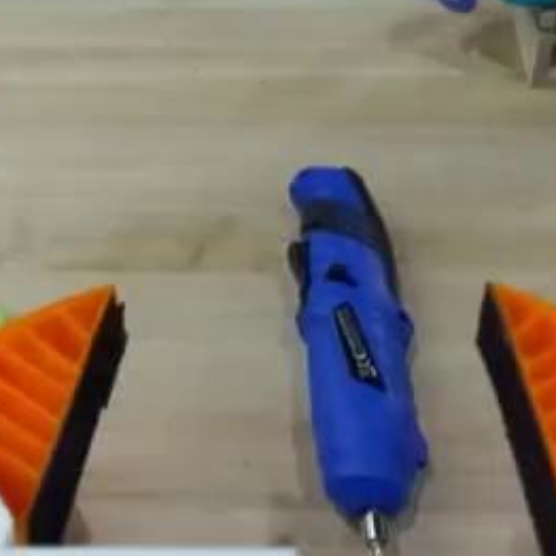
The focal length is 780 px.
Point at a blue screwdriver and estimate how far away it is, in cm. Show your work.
Location: (355, 325)
Opposite edges: (307, 376), (406, 362)
Size in the image = sqrt((406 - 307)^2 + (376 - 362)^2) = 100 px
Physical size: about 4.6 cm
Depth = focal length * physical size / size in the image = 780 * 4.6 / 100 = 35.9 cm
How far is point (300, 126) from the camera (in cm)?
52.5
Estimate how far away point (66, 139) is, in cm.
53.2
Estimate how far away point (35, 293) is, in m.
0.444
